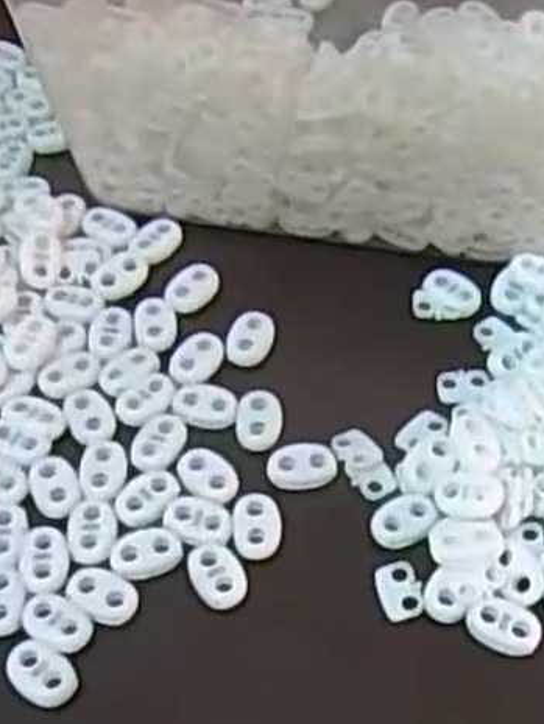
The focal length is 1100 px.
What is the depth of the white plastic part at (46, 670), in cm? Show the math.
Edge pixels: (5, 674), (77, 674)
Real span: about 2.1 cm
Apparent span = 77 - 5 = 72 px
Distance from the camera = focal length * real span / apparent span = 1100 * 2.1 / 72 = 32.1 cm
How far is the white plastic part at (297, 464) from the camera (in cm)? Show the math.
Edge pixels: (265, 467), (337, 467)
Real span: about 2.4 cm
Apparent span = 337 - 265 = 72 px
Distance from the camera = focal length * real span / apparent span = 1100 * 2.4 / 72 = 36.7 cm
